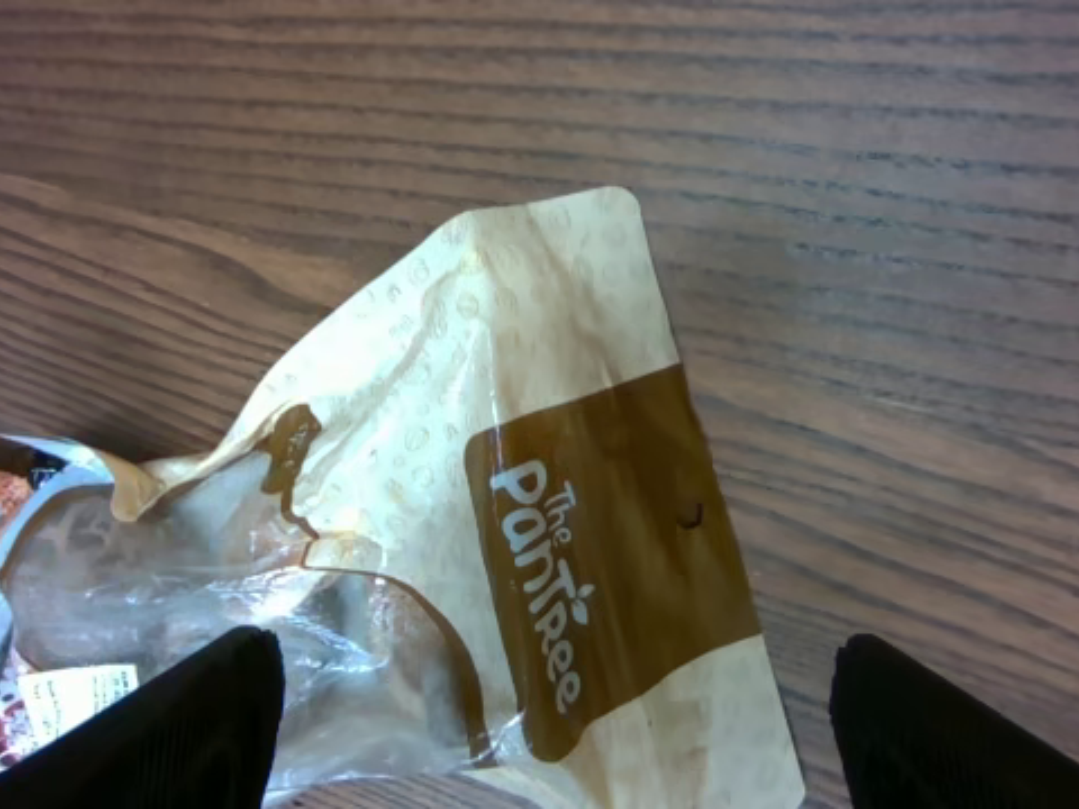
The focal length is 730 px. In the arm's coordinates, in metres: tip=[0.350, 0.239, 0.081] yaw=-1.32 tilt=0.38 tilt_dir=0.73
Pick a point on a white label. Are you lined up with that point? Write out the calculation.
White label: at (66, 695)
Where the gripper would land: (619, 530)
Offset right in the image ~ -0.144 m
Offset up in the image ~ -0.052 m
Image right, in the arm's axes = (cos(yaw), sin(yaw)) = (cos(-1.32), sin(-1.32)) = (0.248, -0.969)
Image up, in the arm's axes = (-sin(yaw), cos(yaw)) = (0.969, 0.248)
Move = offset right * image right + offset up * image up = -0.144 * (0.248, -0.969) + (-0.052) * (0.969, 0.248) = (-0.086, 0.127) m
Target = tip + move = (0.350, 0.239) + (-0.086, 0.127) = (0.264, 0.366) m
Distance to move = sqrt((-0.086)**2 + 0.127**2) = 0.153 m
Lined up (within 0.02 m)? 0.153 >= 0.02, so no
